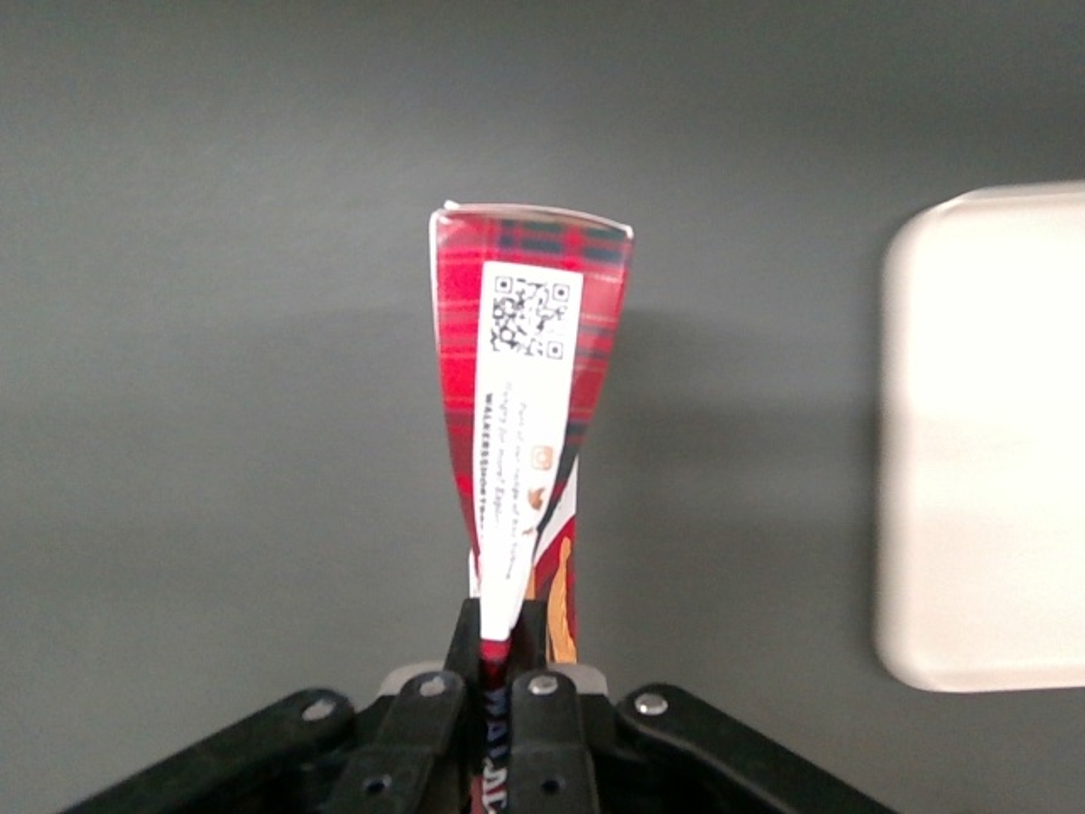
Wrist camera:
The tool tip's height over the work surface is 7.6 in.
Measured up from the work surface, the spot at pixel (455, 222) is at 8.6 in.
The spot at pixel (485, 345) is 8.7 in above the work surface.
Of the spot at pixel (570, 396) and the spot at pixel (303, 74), the spot at pixel (570, 396) is higher.
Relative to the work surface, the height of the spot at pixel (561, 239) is 8.6 in.
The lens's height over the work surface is 13.6 in.
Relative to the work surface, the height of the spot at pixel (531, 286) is 8.7 in.
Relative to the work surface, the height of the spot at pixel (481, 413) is 8.8 in.
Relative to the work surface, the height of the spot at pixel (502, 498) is 8.8 in.
